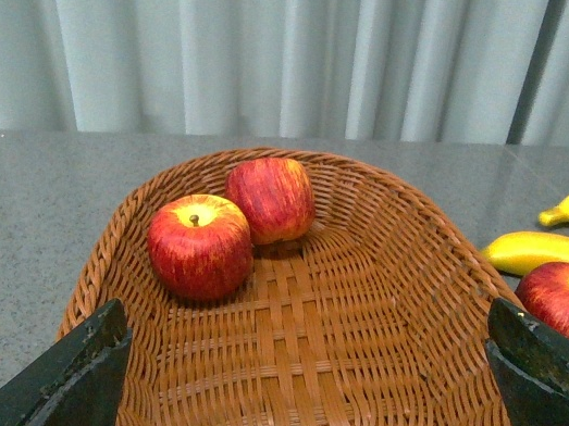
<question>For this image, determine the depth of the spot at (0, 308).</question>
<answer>The spot at (0, 308) sits about 308 millimeters away.</answer>
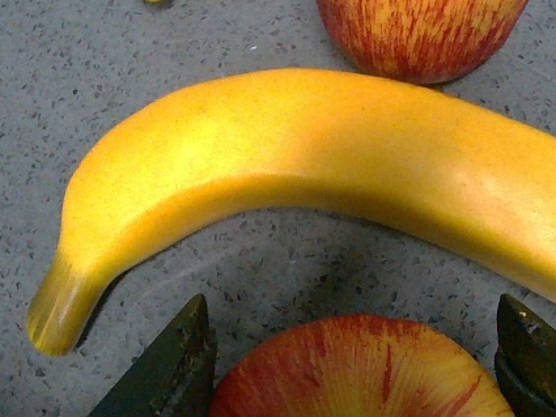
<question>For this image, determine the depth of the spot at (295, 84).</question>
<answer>The spot at (295, 84) sits about 138 millimeters away.</answer>
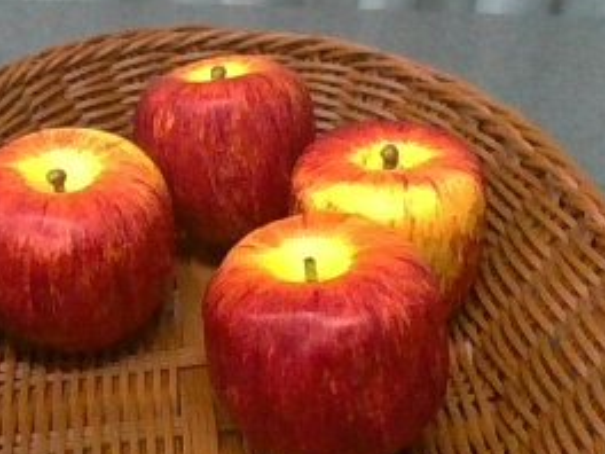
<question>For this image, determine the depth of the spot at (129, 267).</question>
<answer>The spot at (129, 267) sits about 279 millimeters away.</answer>
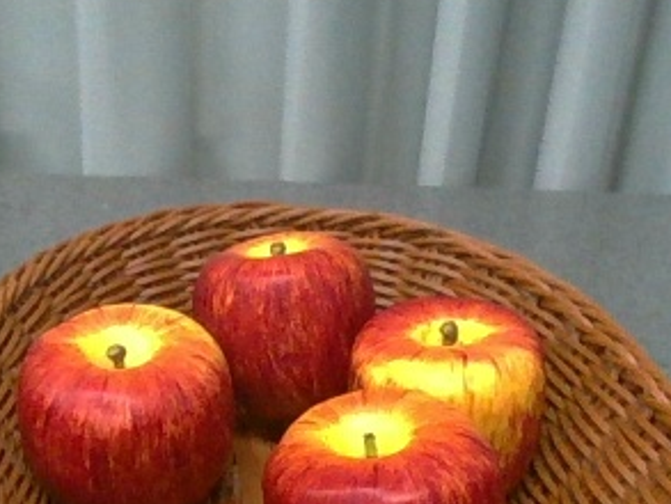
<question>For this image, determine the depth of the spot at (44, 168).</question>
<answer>The spot at (44, 168) sits about 684 millimeters away.</answer>
